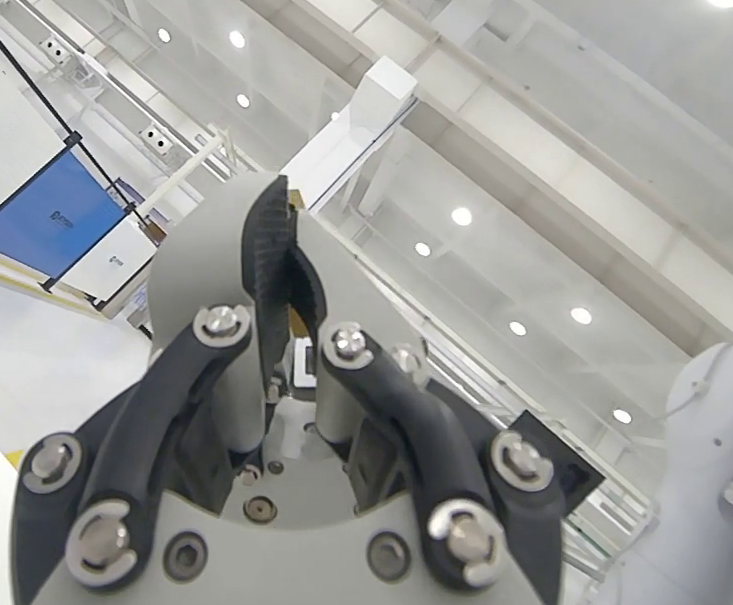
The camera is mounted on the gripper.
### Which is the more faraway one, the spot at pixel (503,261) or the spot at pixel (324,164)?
The spot at pixel (503,261) is the farther one.

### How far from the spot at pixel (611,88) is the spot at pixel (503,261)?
Roughly 234 centimeters in a straight line.

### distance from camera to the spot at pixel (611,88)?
It's about 439 centimeters away.

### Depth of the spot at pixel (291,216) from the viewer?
I'd say 13 centimeters.

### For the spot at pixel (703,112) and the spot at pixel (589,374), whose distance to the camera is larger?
I think the spot at pixel (589,374).

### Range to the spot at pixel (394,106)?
I'd say 421 centimeters.

